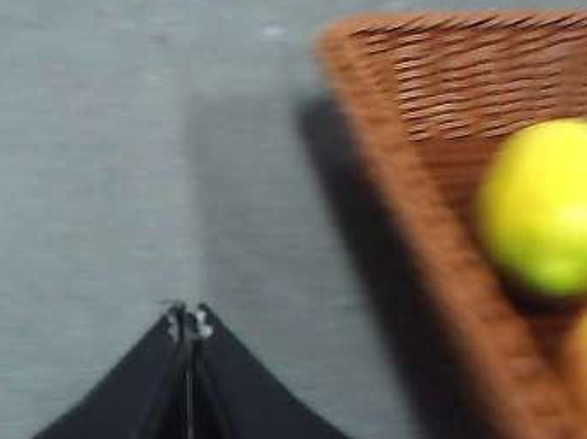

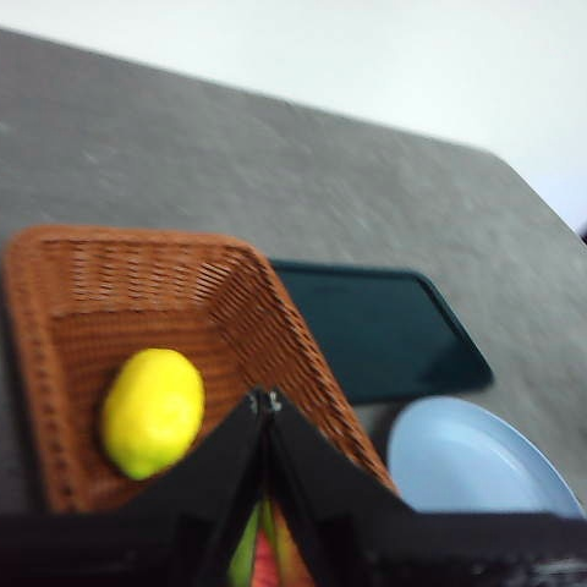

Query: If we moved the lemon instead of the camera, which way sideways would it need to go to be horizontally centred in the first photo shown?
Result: Left.
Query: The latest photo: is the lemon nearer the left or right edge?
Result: Left.
